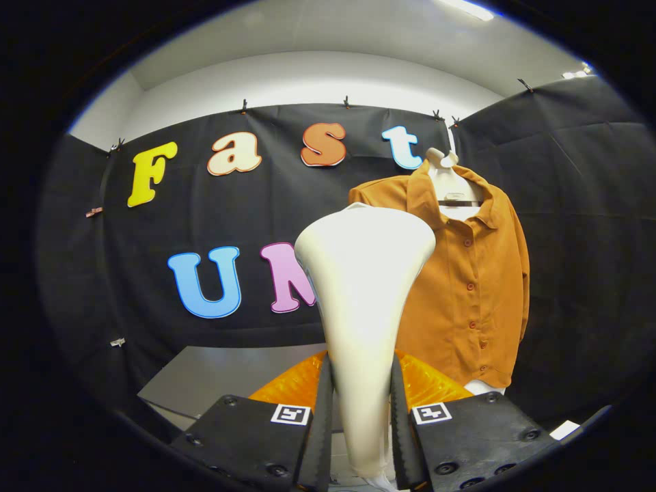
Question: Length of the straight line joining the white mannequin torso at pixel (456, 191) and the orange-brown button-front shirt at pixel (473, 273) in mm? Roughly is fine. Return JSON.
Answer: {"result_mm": 205}

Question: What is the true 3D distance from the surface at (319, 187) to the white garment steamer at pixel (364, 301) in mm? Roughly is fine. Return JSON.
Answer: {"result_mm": 903}

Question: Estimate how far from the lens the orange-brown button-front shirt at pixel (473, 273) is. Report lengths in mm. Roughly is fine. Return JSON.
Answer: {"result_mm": 387}

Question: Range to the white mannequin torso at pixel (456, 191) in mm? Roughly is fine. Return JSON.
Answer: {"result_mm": 408}

